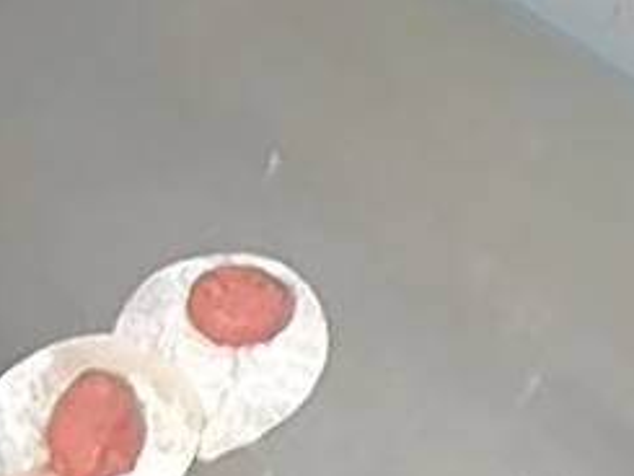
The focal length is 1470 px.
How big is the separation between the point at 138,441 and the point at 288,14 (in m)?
0.213

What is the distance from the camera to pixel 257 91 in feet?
2.149

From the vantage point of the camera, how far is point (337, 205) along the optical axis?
24.69 inches

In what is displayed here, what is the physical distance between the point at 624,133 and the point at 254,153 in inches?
6.30

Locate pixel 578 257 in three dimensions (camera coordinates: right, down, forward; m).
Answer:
(0.108, 0.008, 0.601)

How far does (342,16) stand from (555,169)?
0.123 m

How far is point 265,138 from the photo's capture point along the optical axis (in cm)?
64.2

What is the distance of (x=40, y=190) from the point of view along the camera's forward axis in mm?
638

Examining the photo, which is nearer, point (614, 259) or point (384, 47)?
point (614, 259)

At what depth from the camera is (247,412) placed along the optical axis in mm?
573

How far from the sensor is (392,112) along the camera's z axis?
64.5cm

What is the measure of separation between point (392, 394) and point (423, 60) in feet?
0.531

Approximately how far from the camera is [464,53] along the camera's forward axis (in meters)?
0.654

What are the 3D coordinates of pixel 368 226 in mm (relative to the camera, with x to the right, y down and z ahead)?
(22, -5, 622)

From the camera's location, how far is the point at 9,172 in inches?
25.29

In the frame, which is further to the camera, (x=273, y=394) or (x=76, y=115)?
(x=76, y=115)

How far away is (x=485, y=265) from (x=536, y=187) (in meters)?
0.042

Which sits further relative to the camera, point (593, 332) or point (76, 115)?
point (76, 115)

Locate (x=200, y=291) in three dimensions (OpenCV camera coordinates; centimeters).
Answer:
(-4.6, 2.1, 58.8)

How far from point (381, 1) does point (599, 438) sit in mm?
225

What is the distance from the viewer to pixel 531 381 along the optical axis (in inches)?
22.69
